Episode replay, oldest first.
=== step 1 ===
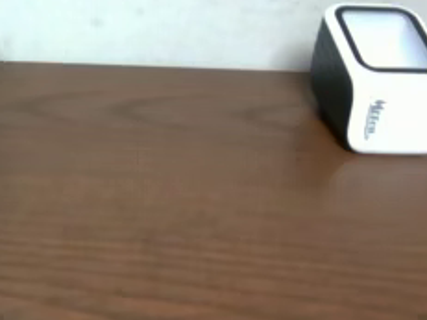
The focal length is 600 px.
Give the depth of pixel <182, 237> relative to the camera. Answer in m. From where the picture was taken, pixel <182, 237> is about 0.392 meters away.
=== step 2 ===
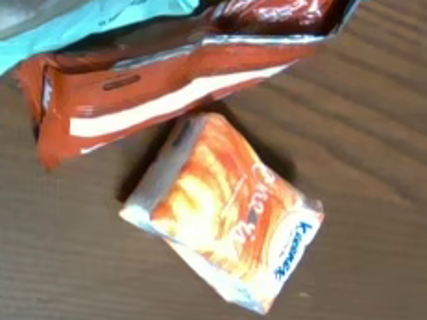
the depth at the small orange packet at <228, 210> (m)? The camera's distance to the small orange packet at <228, 210> comes out to 0.234 meters.
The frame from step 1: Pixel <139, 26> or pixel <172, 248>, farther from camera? Of pixel <139, 26> and pixel <172, 248>, the one with the larger depth is pixel <139, 26>.
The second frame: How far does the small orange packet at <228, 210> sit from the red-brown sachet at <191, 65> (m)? The vector from the red-brown sachet at <191, 65> to the small orange packet at <228, 210> has a length of 0.056 meters.
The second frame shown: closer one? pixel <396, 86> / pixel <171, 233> Of pixel <171, 233> and pixel <396, 86>, the one nearer the lens is pixel <171, 233>.
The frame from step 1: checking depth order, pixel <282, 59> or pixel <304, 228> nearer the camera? From the camera's viewpoint, the closer of pixel <282, 59> and pixel <304, 228> is pixel <304, 228>.
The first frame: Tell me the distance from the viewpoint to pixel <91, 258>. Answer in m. The camera is separated from pixel <91, 258> by 0.358 meters.
